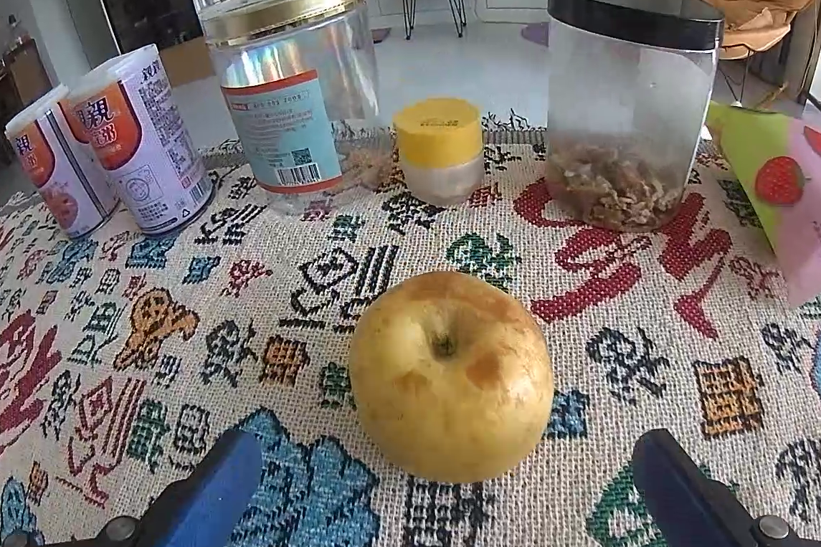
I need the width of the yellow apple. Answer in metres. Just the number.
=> 0.057
